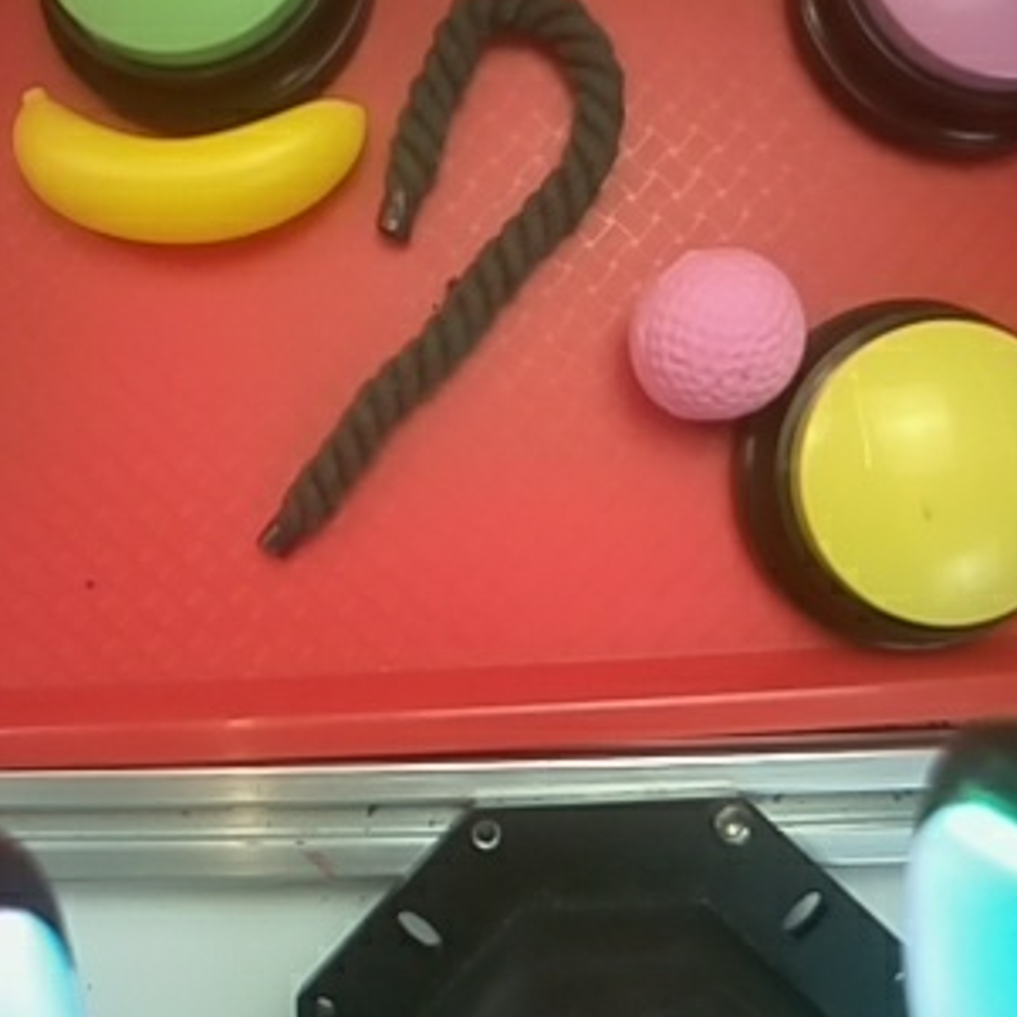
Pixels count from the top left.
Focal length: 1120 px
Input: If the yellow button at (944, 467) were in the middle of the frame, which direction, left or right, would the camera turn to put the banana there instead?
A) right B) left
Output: B
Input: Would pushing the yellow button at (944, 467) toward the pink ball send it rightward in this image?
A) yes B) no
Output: B
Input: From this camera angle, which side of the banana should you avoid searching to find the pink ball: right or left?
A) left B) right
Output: A
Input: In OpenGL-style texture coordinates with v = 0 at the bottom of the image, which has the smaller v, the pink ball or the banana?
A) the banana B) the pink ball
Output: B
